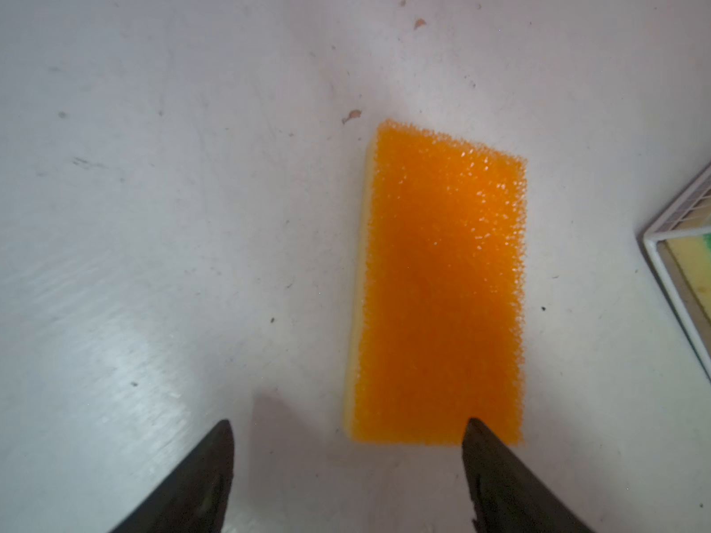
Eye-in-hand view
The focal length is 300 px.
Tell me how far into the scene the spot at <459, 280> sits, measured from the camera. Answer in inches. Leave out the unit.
5.2
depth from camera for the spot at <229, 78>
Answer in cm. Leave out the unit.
12.0
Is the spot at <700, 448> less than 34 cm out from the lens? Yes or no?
Yes.
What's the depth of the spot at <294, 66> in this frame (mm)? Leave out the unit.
128
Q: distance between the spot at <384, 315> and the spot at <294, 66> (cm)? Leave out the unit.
10.6
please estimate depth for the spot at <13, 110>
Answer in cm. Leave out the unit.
9.8
